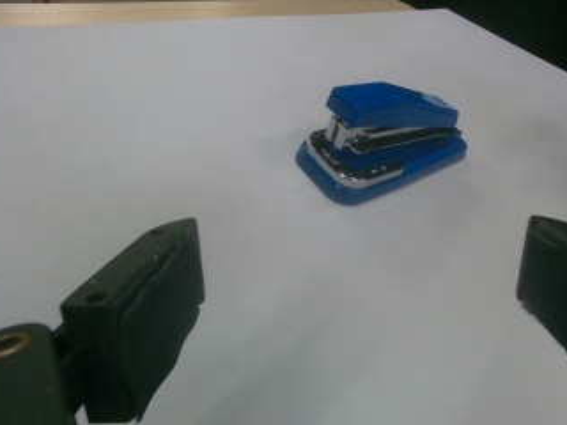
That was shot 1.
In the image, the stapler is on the right.
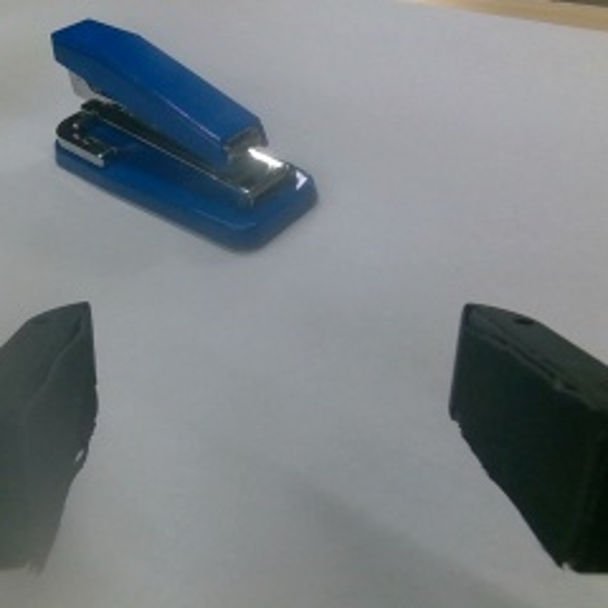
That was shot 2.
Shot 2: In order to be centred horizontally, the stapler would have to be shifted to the right.
